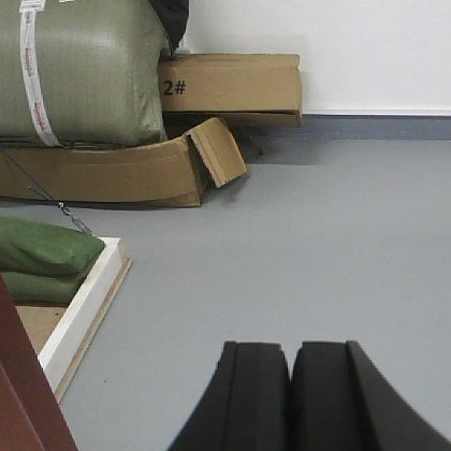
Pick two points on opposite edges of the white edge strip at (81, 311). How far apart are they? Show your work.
Real size ≈ 7.5 cm
Edges: (68, 305), (93, 318)
Size in the image = √((93 − 68)² + (318 − 305)²) = 28 px
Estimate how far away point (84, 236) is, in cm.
147.1
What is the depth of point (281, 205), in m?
1.869
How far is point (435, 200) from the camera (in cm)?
187.8
